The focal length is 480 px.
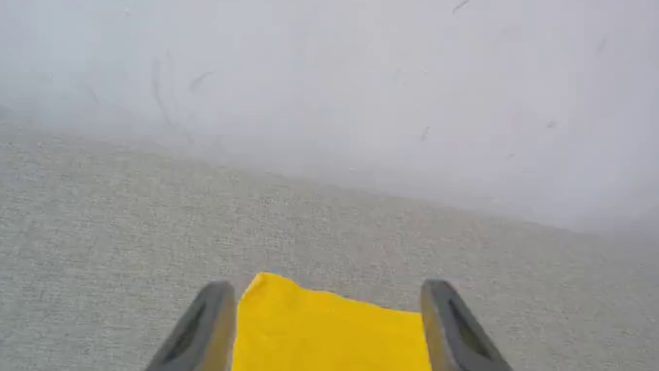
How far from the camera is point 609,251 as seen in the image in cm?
41.4

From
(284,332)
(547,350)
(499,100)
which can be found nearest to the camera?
(284,332)

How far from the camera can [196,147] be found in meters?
0.527

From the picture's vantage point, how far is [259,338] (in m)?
0.258

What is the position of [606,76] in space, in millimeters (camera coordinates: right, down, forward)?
(277, -109, 477)

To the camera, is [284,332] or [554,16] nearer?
[284,332]

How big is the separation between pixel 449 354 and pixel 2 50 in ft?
1.675

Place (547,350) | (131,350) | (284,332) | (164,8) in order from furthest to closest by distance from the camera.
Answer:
(164,8)
(547,350)
(284,332)
(131,350)

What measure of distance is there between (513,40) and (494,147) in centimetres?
12.9

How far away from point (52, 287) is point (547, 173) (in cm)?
51.8

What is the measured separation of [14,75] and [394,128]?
373mm

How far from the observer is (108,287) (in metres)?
0.261

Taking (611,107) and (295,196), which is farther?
(611,107)

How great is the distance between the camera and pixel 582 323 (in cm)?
33.0

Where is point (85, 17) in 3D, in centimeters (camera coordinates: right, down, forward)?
(-21.0, -14.4, 42.9)

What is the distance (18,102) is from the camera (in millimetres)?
487

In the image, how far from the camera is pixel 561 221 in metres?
0.626

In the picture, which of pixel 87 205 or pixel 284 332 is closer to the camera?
pixel 284 332

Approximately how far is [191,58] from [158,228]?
210 mm

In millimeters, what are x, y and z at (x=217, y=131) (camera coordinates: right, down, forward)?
(-117, -56, 515)

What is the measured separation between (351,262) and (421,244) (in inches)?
2.48

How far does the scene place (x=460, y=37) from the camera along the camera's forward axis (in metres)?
0.446

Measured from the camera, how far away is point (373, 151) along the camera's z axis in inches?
21.17
